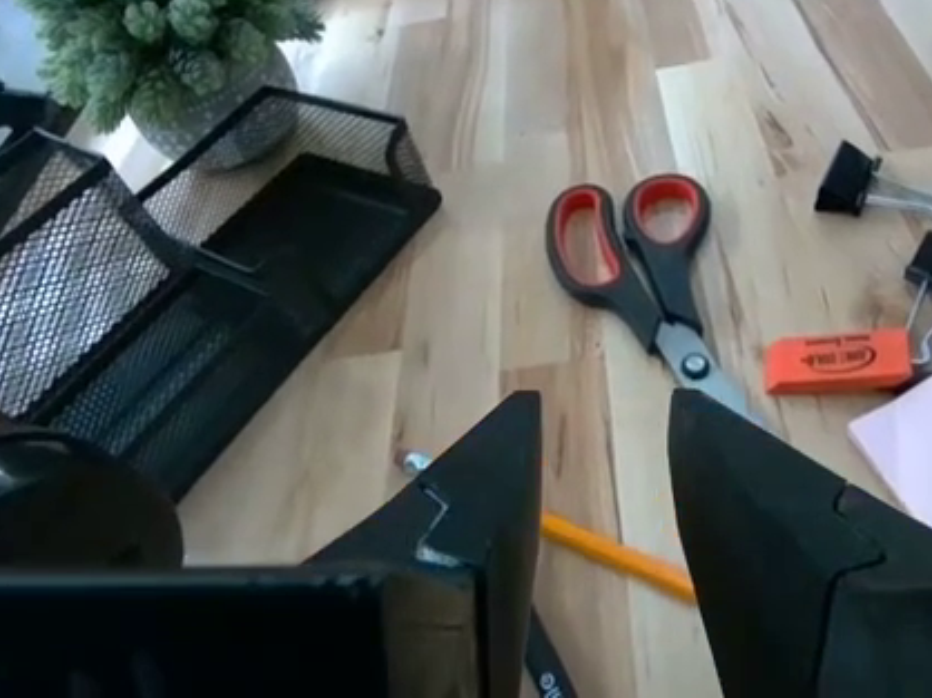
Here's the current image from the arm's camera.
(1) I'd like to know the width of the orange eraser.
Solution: 20 mm.
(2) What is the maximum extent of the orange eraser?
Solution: 48 mm.
